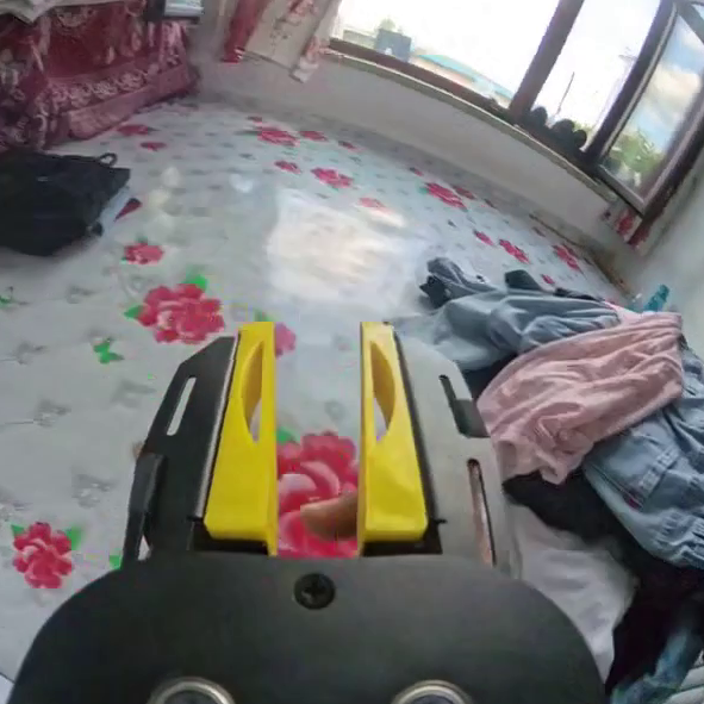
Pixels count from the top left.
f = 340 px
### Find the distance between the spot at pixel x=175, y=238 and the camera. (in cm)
67.7 cm.

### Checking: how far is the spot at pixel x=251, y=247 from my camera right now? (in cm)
75.3 cm.

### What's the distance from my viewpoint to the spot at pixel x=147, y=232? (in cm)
65.7 cm.

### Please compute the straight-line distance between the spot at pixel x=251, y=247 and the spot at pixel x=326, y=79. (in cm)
127.9 cm.

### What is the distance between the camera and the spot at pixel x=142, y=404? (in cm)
44.2 cm.

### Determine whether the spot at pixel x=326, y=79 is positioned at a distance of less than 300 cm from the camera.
Yes.

